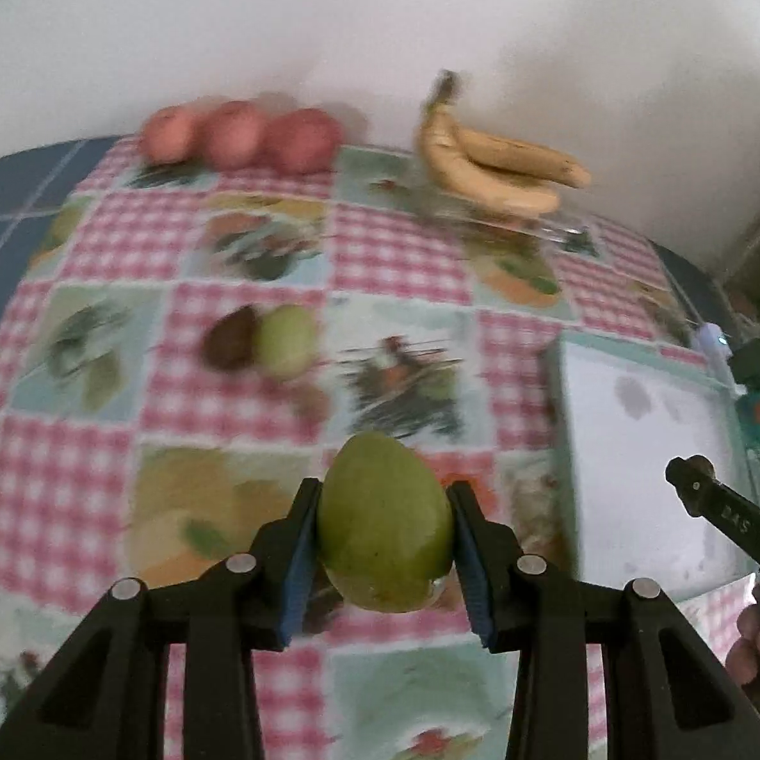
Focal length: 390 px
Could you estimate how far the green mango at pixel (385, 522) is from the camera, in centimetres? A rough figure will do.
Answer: About 9 centimetres
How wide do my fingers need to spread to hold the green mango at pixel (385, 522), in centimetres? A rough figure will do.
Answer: About 3 centimetres
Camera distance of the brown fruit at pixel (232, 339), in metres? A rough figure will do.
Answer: About 0.24 metres
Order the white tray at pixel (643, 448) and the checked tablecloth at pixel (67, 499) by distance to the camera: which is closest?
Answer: The checked tablecloth
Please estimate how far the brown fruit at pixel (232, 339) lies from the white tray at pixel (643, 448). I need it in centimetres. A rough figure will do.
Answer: About 36 centimetres
